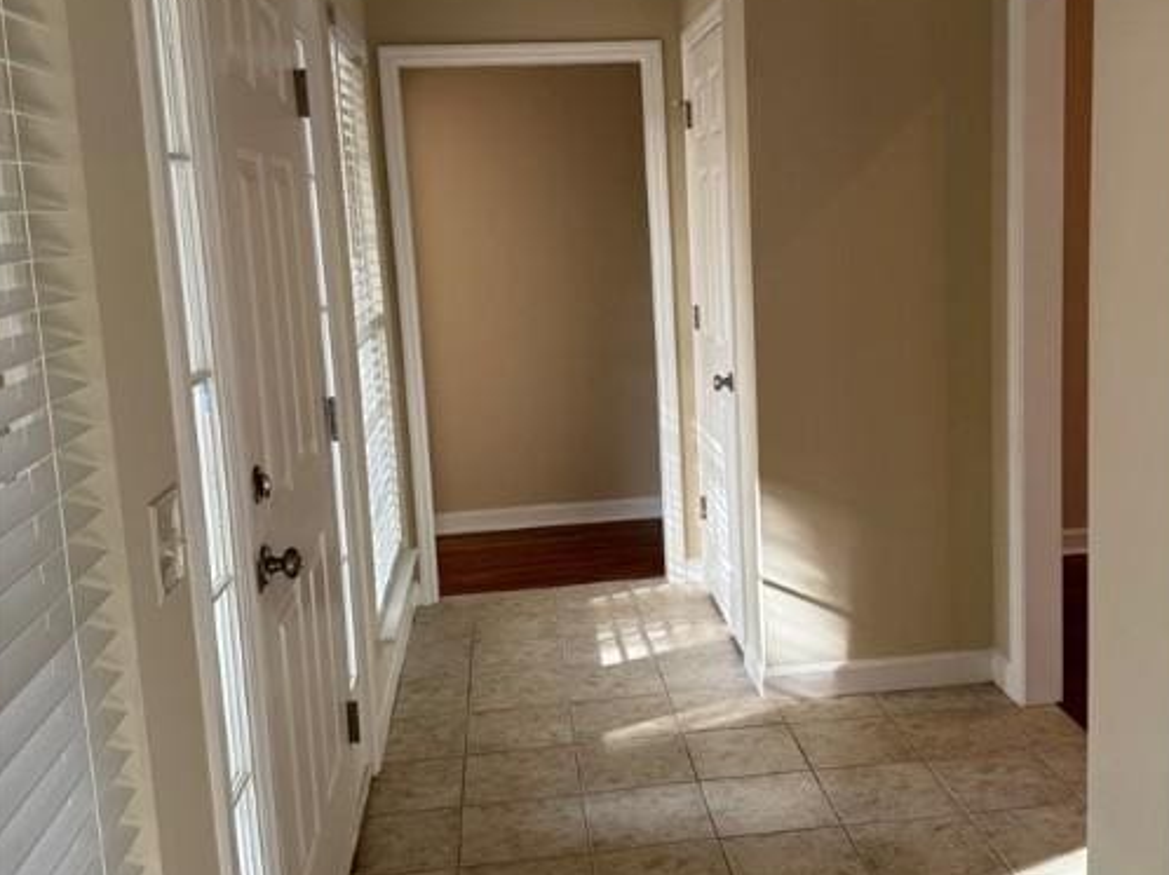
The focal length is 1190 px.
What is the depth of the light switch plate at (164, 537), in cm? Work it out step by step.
Edge pixels: (163, 491), (173, 593)
Physical size ≈ 13.1 cm
Apparent size = √((173 - 163)² + (593 - 491)²) = 102 px
Distance = focal length · physical size / apparent size = 1190 · 13.1 / 102 = 152.8 cm
